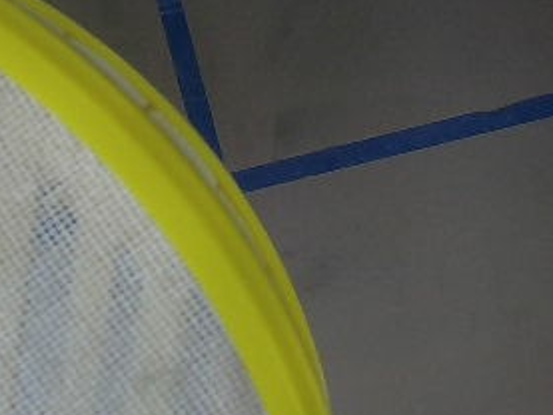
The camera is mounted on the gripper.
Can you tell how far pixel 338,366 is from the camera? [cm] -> 41.7
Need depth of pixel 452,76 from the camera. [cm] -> 39.2
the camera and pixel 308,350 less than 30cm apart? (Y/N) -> Y
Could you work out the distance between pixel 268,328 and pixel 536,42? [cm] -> 30.5
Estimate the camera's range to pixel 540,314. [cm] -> 41.6
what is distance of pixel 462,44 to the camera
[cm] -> 39.0
